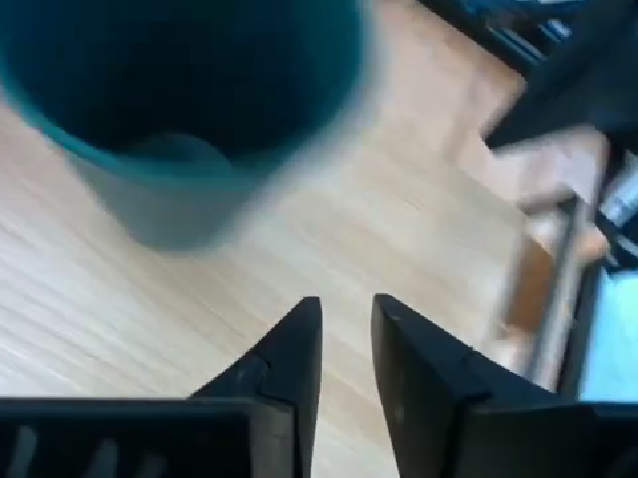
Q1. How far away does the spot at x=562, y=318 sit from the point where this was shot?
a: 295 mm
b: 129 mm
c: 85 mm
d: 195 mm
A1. d

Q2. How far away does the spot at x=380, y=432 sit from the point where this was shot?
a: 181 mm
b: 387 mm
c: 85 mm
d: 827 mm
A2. a

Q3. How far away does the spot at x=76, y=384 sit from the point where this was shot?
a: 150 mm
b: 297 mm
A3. a

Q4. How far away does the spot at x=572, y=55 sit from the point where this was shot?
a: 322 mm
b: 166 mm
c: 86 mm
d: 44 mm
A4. b

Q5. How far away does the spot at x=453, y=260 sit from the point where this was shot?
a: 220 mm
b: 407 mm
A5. a

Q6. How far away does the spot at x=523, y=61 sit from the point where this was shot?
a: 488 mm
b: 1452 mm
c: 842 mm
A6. a

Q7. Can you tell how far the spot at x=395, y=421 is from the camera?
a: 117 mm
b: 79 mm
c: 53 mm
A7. b

